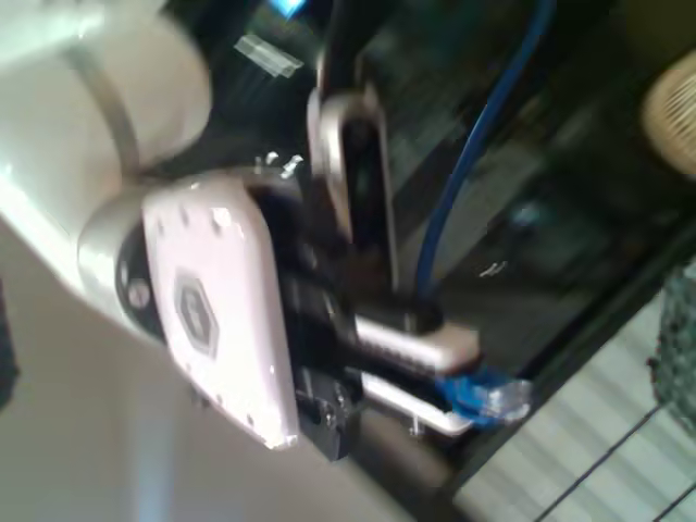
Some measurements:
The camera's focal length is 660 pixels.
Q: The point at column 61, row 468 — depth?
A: 112.0 cm.
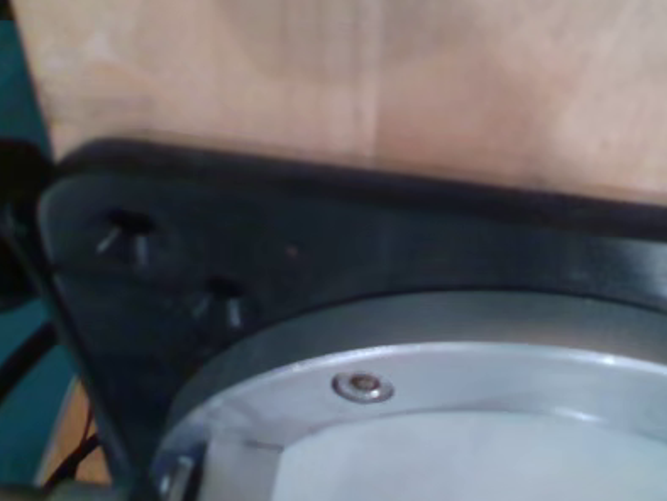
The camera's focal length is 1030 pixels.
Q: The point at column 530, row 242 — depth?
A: 12.8 cm.
